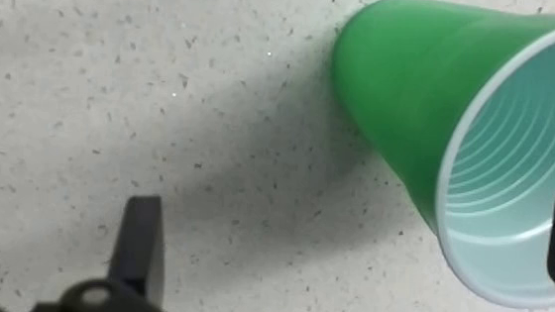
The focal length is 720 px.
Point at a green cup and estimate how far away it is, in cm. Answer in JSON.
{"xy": [512, 106], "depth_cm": 28.0}
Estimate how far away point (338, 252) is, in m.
0.345
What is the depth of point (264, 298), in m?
0.344
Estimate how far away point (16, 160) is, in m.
0.288
